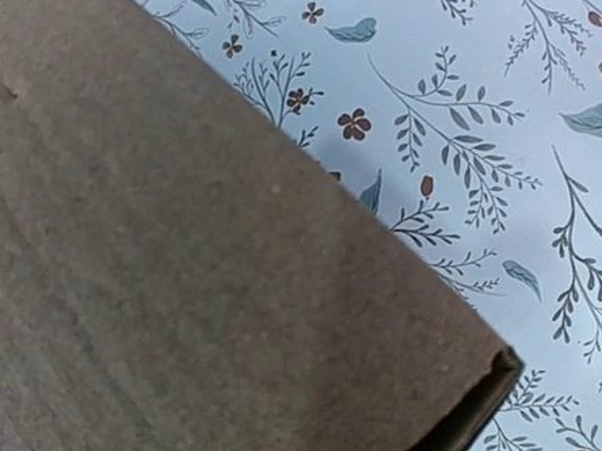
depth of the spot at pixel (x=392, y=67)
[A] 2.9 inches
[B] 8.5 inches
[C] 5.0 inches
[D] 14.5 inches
B
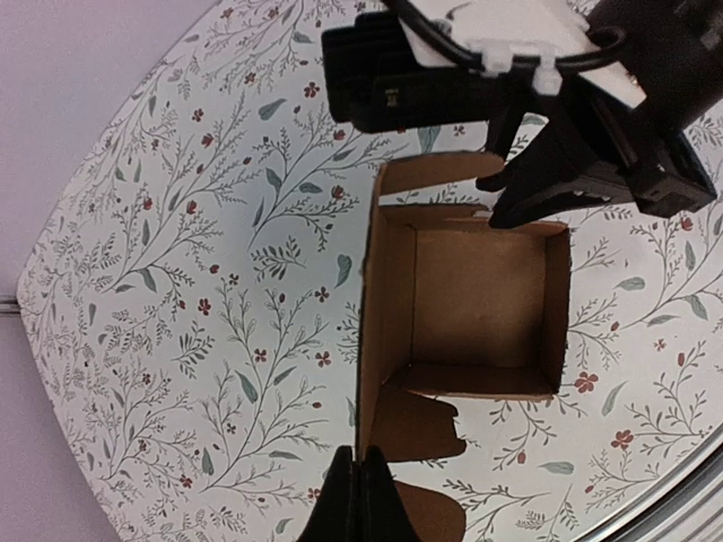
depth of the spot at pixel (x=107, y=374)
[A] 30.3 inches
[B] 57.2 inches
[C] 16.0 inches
C
